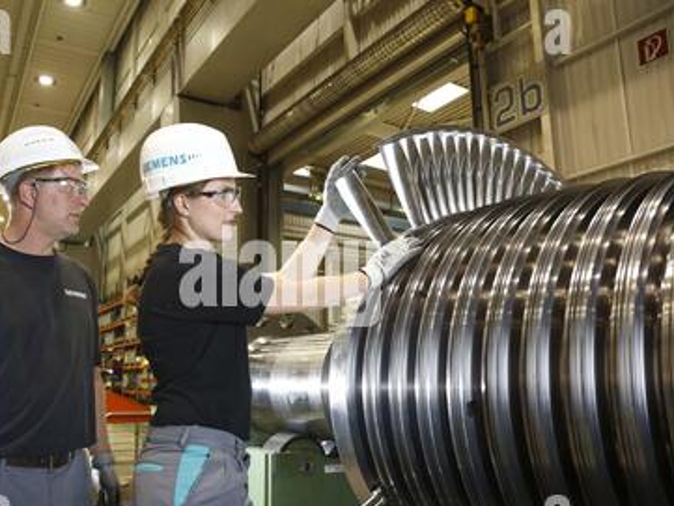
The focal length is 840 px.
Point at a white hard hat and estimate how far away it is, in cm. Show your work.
Position in the image: (185, 157)
Edge pixels: (140, 163), (232, 152)
Size in the image = sqrt((232 - 140)^2 + (163 - 152)^2) = 93 px
Physical size: about 21.7 cm
Distance from the camera = focal length * physical size / size in the image = 840 * 21.7 / 93 = 196.0 cm
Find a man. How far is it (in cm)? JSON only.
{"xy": [15, 374], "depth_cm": 207.0}
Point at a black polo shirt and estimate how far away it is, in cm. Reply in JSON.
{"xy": [12, 350], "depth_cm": 206.9}
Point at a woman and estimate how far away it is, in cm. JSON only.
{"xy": [213, 344], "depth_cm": 188.0}
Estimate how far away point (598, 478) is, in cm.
164.1
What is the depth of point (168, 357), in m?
1.874
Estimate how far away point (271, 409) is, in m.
2.709
